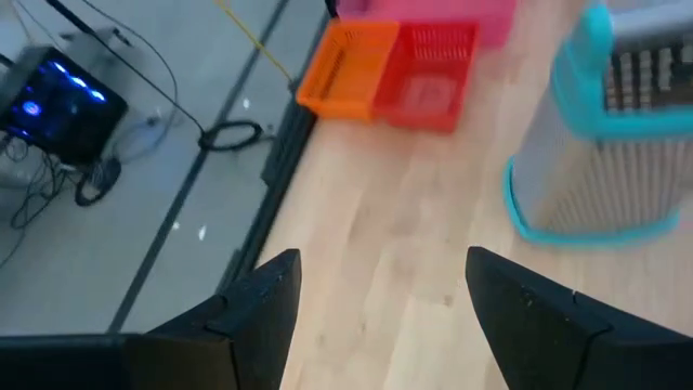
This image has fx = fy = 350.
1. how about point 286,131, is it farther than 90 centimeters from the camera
No.
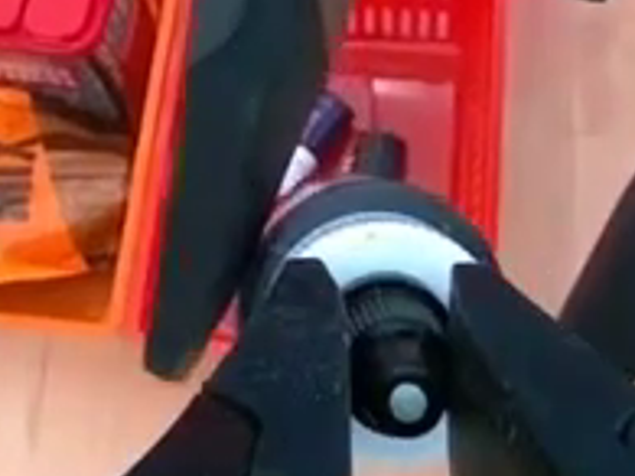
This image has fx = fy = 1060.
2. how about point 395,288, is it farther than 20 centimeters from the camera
No.
